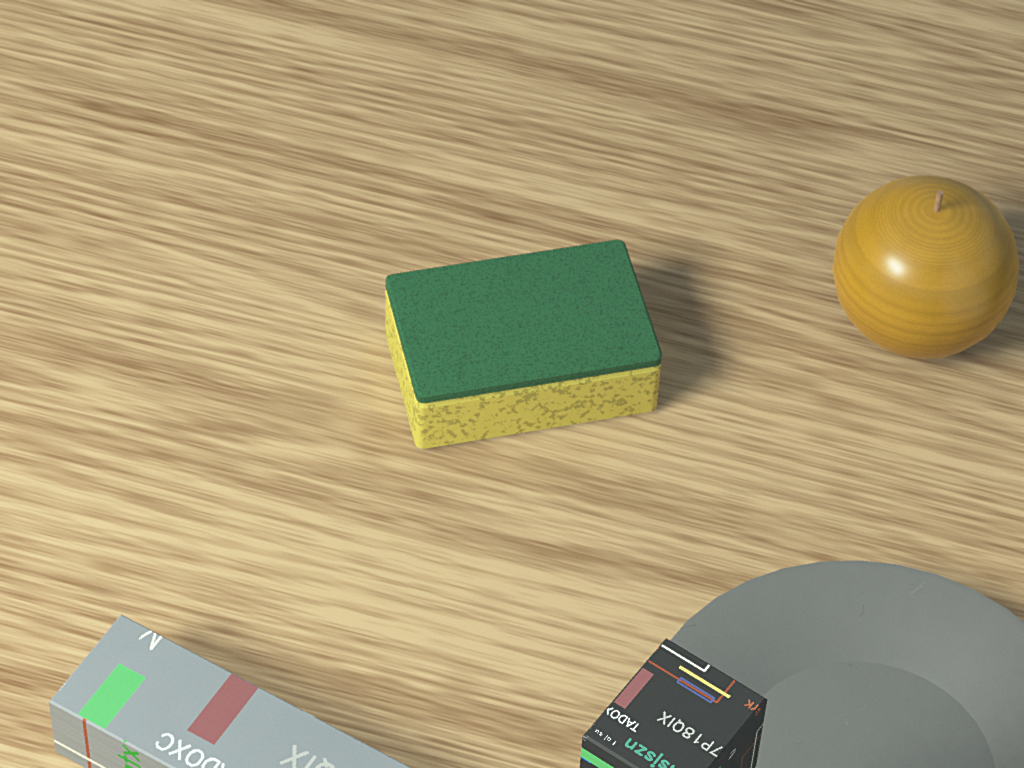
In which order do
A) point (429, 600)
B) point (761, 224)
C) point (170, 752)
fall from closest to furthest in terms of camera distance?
1. point (170, 752)
2. point (429, 600)
3. point (761, 224)

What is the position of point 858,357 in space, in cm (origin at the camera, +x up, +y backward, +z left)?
(1.1, -134.2, -14.2)

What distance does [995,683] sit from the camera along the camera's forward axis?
1.231 meters

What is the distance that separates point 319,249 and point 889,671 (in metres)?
0.306

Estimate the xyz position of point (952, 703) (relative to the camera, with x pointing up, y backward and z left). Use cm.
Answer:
(-12.0, -123.2, -16.6)

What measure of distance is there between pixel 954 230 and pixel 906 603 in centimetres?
15.4

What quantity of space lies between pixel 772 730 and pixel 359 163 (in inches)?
12.94

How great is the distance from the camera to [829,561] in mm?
1255

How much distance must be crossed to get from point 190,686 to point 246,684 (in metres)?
0.020

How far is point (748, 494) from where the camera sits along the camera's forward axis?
1.296 meters

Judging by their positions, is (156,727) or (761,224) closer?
(156,727)

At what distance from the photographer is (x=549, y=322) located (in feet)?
4.271

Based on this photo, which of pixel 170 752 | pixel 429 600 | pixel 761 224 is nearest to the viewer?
pixel 170 752

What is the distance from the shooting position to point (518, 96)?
142.8 centimetres

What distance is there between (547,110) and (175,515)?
267 millimetres

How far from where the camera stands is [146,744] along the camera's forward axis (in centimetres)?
117.3

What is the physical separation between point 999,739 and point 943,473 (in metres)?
0.129

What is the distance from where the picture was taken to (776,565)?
1.275m

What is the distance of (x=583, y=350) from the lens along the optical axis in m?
1.293

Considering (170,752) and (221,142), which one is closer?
(170,752)

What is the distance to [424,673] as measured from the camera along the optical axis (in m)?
1.238

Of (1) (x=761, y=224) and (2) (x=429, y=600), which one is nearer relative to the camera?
(2) (x=429, y=600)

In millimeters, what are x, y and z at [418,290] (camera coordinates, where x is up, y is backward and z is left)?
(37, -1310, 37)
